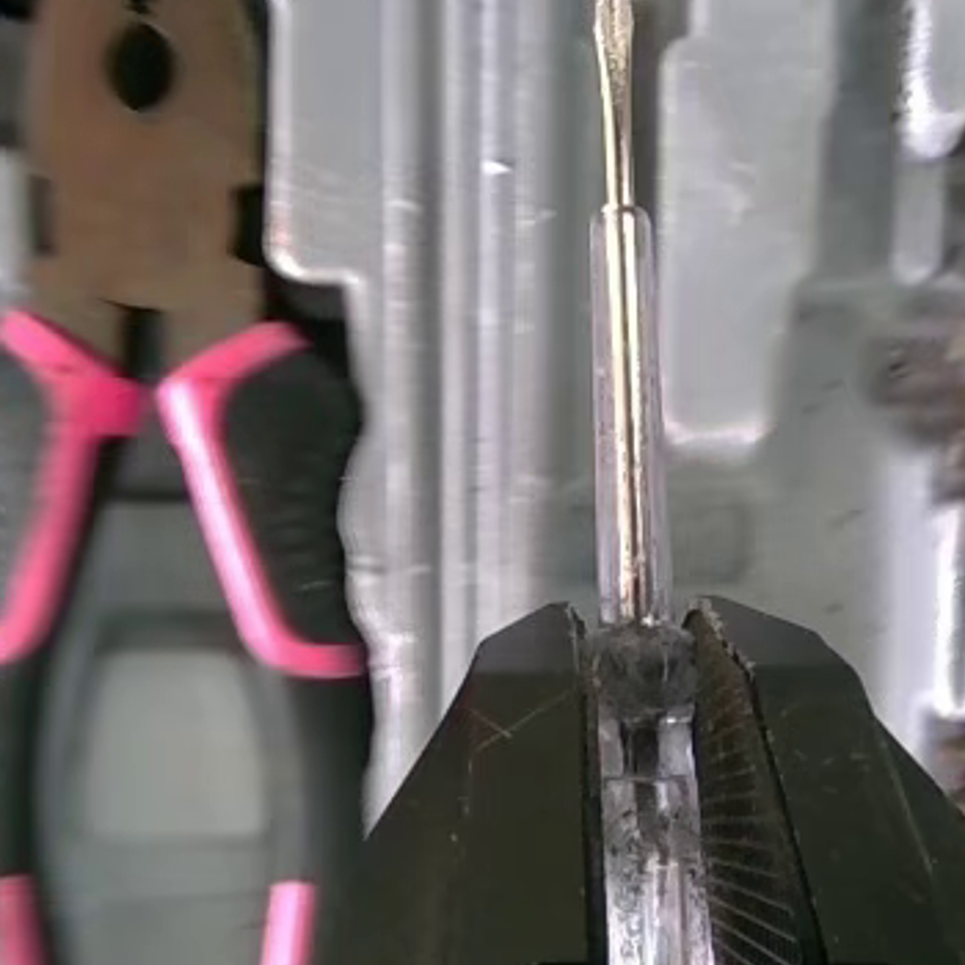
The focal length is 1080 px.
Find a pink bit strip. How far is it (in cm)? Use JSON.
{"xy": [97, 403], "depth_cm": 12.7}
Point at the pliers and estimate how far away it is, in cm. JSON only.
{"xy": [144, 51], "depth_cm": 12.3}
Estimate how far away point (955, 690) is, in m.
0.14
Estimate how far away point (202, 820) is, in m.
0.14
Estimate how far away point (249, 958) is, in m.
0.15
